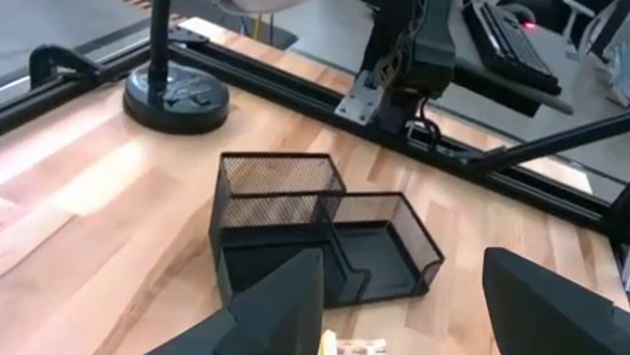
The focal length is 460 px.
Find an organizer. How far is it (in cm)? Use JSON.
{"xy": [363, 227], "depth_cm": 52.4}
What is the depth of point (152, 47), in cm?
56.4
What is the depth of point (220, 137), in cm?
57.8
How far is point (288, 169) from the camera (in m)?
0.422
